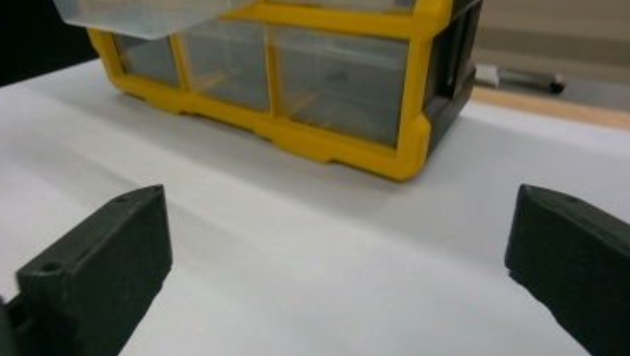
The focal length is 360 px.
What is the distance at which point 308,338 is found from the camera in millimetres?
180

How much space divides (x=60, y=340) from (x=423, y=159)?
0.242 metres

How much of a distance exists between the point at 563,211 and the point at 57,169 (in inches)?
14.34

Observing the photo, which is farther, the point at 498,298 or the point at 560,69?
the point at 560,69

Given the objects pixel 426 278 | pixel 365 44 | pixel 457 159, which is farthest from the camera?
pixel 457 159

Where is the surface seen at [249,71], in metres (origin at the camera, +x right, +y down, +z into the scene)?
(-0.058, -0.095, 0.319)

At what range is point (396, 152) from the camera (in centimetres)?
26.1

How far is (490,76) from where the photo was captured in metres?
1.760

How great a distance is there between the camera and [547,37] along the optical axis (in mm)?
1226

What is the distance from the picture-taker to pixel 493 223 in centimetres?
24.3

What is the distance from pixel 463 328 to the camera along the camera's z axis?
0.182 m

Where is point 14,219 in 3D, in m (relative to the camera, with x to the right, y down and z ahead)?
(-0.221, 0.031, 0.259)

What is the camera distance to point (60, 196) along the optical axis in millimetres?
280

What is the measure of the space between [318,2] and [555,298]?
0.228 m

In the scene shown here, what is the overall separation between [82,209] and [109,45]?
24.1 centimetres

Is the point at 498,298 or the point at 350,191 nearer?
the point at 498,298

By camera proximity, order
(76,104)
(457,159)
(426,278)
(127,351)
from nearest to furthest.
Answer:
(127,351) < (426,278) < (457,159) < (76,104)

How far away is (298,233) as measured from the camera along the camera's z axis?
240 millimetres

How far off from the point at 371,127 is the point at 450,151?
0.084 m

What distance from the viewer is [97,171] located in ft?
1.005

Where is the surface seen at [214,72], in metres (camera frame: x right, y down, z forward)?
(-0.097, -0.101, 0.346)

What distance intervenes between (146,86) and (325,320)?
339mm
